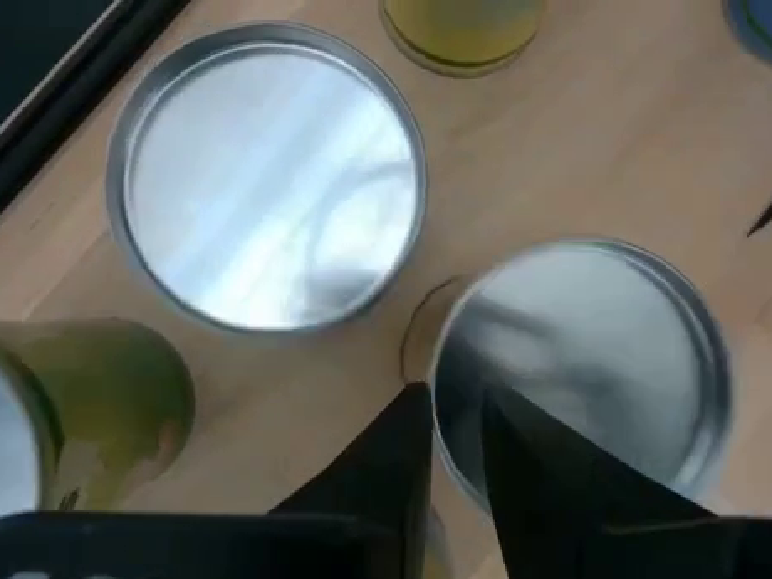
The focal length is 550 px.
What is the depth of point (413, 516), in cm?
6.6
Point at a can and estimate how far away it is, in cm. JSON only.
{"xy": [462, 36], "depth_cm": 19.1}
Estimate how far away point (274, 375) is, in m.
0.210
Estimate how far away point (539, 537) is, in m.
0.072
